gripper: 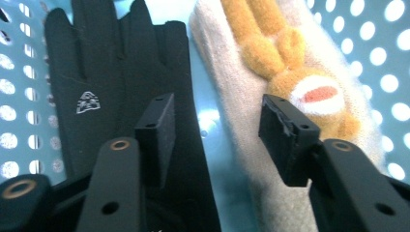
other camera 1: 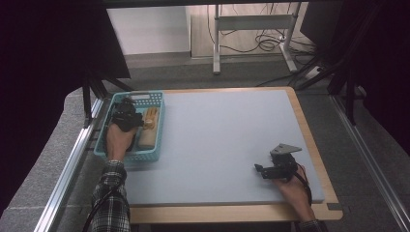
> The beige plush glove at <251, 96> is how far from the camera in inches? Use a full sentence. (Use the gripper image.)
Along the camera's viewing axis, the beige plush glove at <251, 96> is 4.7 inches out.
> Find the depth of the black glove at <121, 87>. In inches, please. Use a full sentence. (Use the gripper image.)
The image puts the black glove at <121, 87> at a depth of 5.1 inches.
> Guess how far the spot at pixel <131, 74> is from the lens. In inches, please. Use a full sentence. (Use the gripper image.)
Relative to the camera, the spot at pixel <131, 74> sits at a depth of 5.1 inches.
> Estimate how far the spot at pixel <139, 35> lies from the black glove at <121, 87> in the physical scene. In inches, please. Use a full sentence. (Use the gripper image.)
Measured point to point, the black glove at <121, 87> and the spot at pixel <139, 35> are 1.5 inches apart.
